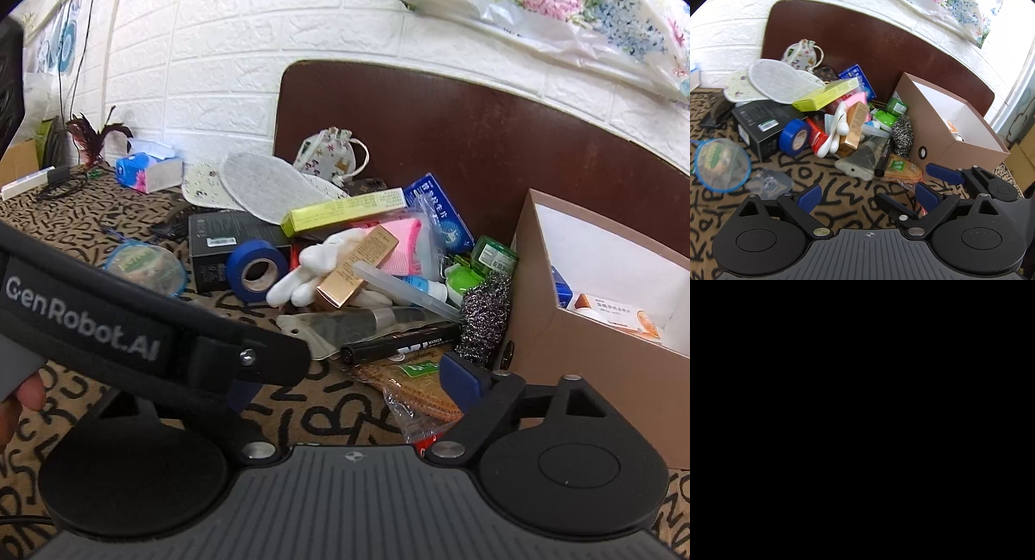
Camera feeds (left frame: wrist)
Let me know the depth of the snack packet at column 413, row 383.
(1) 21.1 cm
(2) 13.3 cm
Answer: 1
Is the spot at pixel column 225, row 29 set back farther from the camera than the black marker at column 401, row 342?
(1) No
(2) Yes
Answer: 2
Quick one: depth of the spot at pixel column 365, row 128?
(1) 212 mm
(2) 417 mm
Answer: 2
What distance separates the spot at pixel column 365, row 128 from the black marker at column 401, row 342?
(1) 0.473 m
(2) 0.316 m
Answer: 2
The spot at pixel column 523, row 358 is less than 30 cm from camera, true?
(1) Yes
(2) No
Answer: 1
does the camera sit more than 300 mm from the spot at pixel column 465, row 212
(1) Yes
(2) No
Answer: 1
